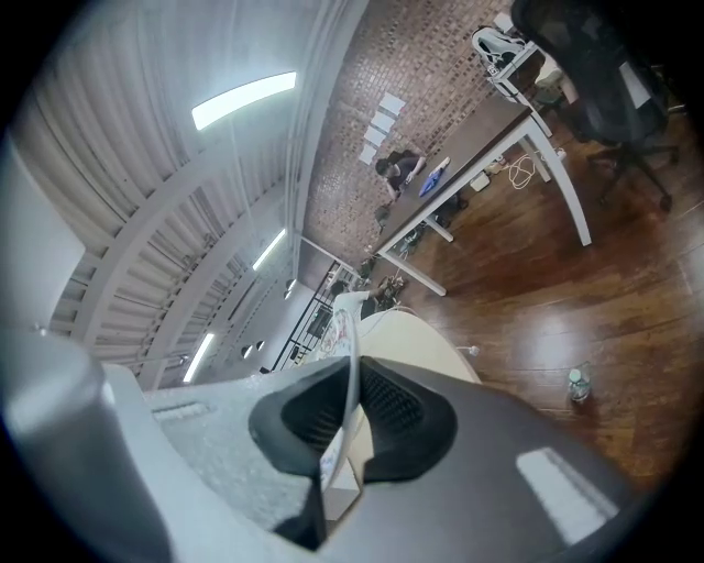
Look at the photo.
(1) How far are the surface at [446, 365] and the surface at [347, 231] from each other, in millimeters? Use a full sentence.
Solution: The 3D distance between the surface at [446, 365] and the surface at [347, 231] comes to 4020 mm.
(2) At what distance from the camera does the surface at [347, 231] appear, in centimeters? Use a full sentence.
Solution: The surface at [347, 231] has a depth from the camera of 401.4 cm.
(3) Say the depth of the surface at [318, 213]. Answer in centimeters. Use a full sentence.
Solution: The camera sees the surface at [318, 213] at a depth of 391.5 cm.
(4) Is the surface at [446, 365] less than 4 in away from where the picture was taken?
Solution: no
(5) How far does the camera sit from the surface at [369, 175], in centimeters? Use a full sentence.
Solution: From where the picture was taken, the surface at [369, 175] is about 257.6 cm away.
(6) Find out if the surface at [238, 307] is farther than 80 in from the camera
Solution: yes
